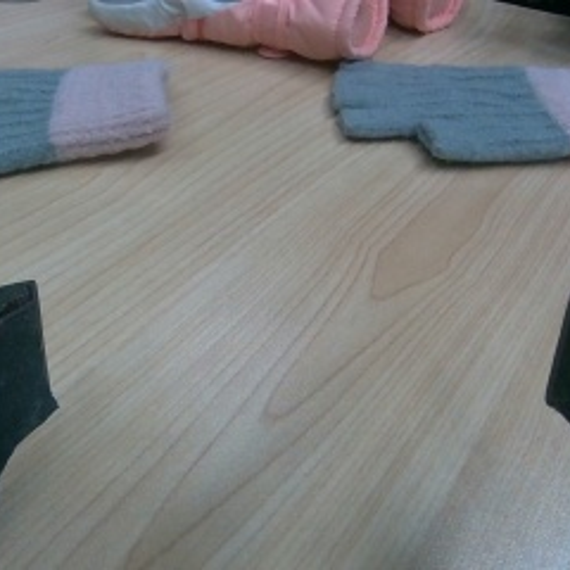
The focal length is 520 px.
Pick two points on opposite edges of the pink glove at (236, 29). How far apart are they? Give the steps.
True span ≈ 17.7 cm
Edge pixels: (110, 29), (383, 29)
Apparent span = 383 − 110 = 273 px
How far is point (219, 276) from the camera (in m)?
0.179
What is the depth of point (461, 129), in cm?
23.8
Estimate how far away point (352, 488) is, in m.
0.126
